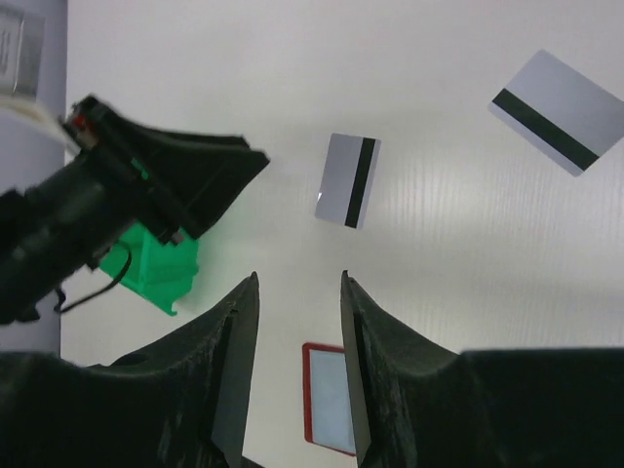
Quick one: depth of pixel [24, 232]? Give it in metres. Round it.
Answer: It's roughly 0.22 metres from the lens.
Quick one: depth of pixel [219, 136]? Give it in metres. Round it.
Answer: It's roughly 0.31 metres from the lens.
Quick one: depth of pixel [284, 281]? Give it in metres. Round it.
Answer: It's roughly 0.41 metres from the lens.
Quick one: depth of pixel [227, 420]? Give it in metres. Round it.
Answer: It's roughly 0.09 metres from the lens.
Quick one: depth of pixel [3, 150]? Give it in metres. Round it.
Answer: It's roughly 0.63 metres from the lens.
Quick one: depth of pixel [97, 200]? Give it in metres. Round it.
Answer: It's roughly 0.23 metres from the lens.
